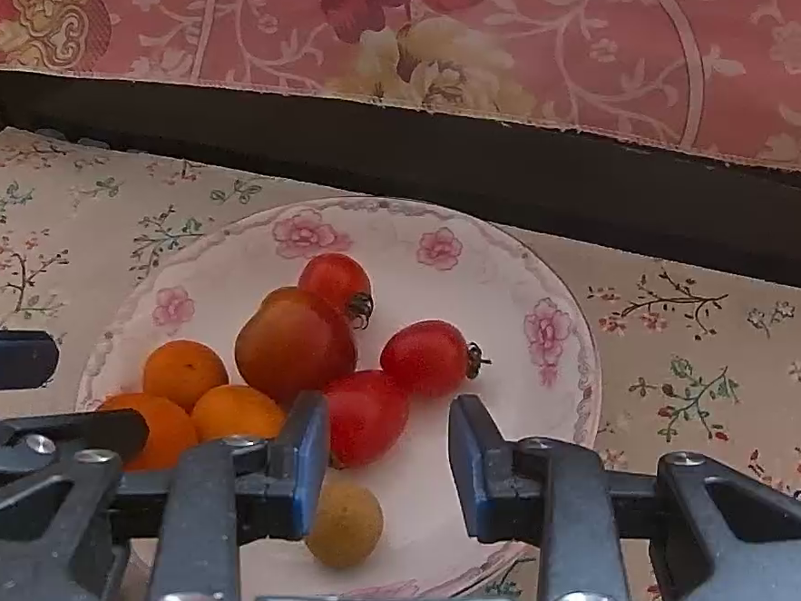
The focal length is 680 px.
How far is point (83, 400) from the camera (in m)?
0.221
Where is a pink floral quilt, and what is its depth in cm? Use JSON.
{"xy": [715, 25], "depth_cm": 23.3}
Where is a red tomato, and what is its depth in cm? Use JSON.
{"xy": [367, 407], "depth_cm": 21.5}
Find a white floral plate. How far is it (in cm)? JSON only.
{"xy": [433, 263], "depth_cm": 28.0}
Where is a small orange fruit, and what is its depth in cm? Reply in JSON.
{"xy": [180, 369], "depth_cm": 23.1}
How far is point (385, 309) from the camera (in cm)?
27.5
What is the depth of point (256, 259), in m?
0.286
